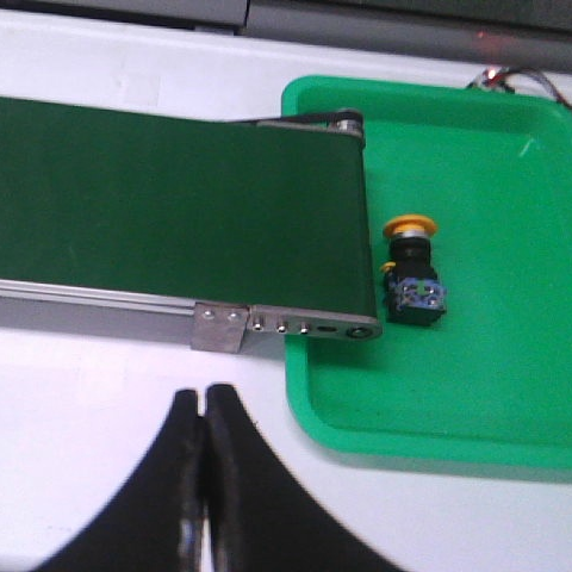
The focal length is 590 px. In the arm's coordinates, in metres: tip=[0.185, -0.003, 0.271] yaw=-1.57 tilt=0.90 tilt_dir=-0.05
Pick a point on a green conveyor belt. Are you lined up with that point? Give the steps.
Green conveyor belt: pixel (87, 197)
Going straight down, the gripper lands at: (190, 558)
Error right in the image ≈ -0.068 m
Error up in the image ≈ 0.203 m
Image right, in the arm's axes = (cos(yaw), sin(yaw)) = (cos(-1.57), sin(-1.57)) = (0.001, -1.000)
Image up, in the arm's axes = (-sin(yaw), cos(yaw)) = (1.000, 0.001)
Move = error right × image right + error up × image up = -0.068 × (0.001, -1.000) + 0.203 × (1.000, 0.001) = (0.203, 0.068) m
New position = tip + move = (0.185, -0.003) + (0.203, 0.068) = (0.388, 0.065) m
Length of the move = √(0.203² + 0.068²) = 0.214 m
Lined up (within 0.02 m)? 0.214 ≥ 0.02, so no
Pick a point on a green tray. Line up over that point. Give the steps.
Green tray: pixel (491, 395)
Going straight down, the gripper lands at: (190, 558)
Error right in the image ≈ 0.204 m
Error up in the image ≈ 0.099 m
Image right, in the arm's axes = (cos(yaw), sin(yaw)) = (cos(-1.57), sin(-1.57)) = (0.001, -1.000)
Image up, in the arm's axes = (-sin(yaw), cos(yaw)) = (1.000, 0.001)
Move = error right × image right + error up × image up = 0.204 × (0.001, -1.000) + 0.099 × (1.000, 0.001) = (0.099, -0.204) m
New position = tip + move = (0.185, -0.003) + (0.099, -0.204) = (0.284, -0.207) m
Length of the move = √(0.099² + (-0.204)²) = 0.227 m
Lined up already (within 0.02 m)? 0.227 ≥ 0.02, so no
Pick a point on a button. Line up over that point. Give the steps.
Button: pixel (410, 269)
Going straight down, the gripper lands at: (190, 558)
Error right in the image ≈ 0.153 m
Error up in the image ≈ 0.178 m
Image right, in the arm's axes = (cos(yaw), sin(yaw)) = (cos(-1.57), sin(-1.57)) = (0.001, -1.000)
Image up, in the arm's axes = (-sin(yaw), cos(yaw)) = (1.000, 0.001)
Move = error right × image right + error up × image up = 0.153 × (0.001, -1.000) + 0.178 × (1.000, 0.001) = (0.178, -0.153) m
New position = tip + move = (0.185, -0.003) + (0.178, -0.153) = (0.363, -0.156) m
Length of the move = √(0.178² + (-0.153)²) = 0.235 m
Lined up already (within 0.02 m)? 0.235 ≥ 0.02, so no
